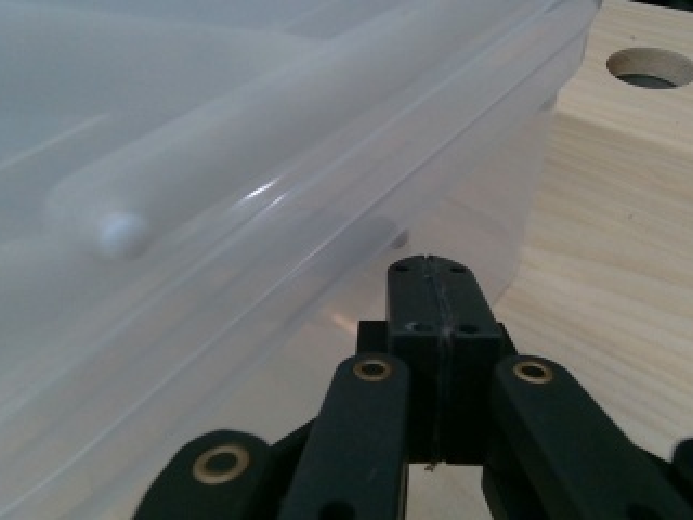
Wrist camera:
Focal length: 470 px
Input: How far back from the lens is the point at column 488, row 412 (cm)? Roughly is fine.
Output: It's roughly 8 centimeters from the lens.
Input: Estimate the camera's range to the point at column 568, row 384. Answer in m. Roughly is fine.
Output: About 0.06 meters.
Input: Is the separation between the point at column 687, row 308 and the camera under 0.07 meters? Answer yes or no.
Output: no
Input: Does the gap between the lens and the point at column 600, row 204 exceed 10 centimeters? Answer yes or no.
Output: yes
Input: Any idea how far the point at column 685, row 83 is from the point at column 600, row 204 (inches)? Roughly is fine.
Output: I get 6 inches.
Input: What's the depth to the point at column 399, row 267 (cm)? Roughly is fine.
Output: It's about 11 centimeters away.
